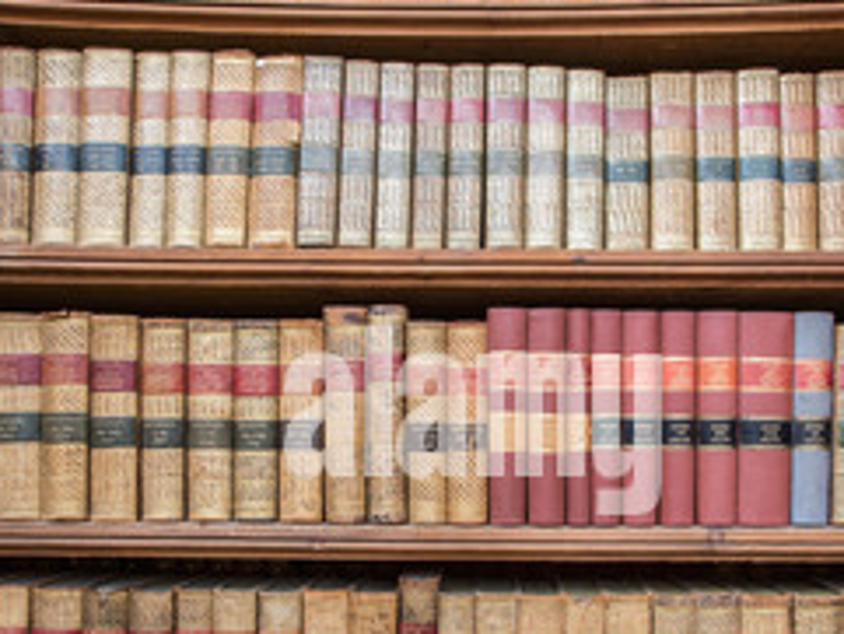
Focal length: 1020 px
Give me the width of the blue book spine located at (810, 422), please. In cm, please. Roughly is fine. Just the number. 4
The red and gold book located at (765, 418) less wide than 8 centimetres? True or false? True.
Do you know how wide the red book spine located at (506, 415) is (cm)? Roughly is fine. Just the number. 4
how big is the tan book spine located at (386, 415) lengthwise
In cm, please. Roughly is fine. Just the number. 26
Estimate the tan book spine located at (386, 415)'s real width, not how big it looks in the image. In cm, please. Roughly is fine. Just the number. 5
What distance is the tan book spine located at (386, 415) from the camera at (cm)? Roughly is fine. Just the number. 120
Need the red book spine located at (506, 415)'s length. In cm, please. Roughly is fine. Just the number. 25
